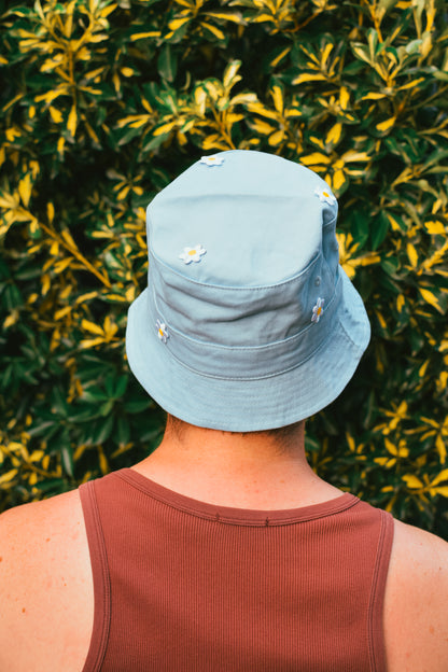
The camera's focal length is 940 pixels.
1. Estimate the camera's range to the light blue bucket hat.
approx. 897 mm
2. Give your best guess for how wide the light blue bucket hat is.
approx. 280 mm
